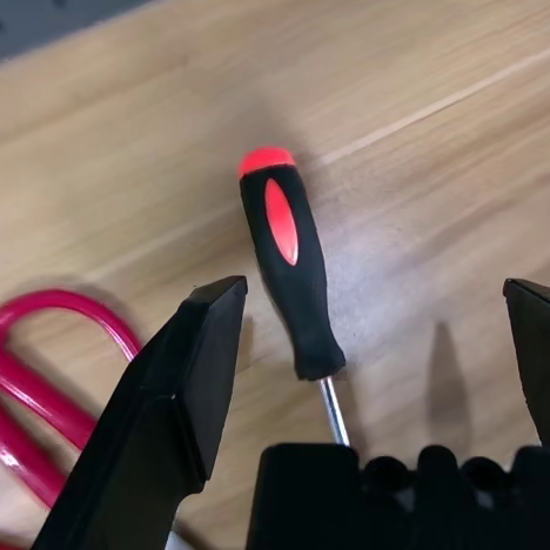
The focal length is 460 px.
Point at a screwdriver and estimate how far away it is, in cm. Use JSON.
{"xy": [289, 269], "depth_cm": 16.4}
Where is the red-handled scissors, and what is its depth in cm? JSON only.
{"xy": [18, 384], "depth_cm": 16.2}
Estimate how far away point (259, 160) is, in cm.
16.5
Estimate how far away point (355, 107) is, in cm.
19.5
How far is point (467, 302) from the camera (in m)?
0.18
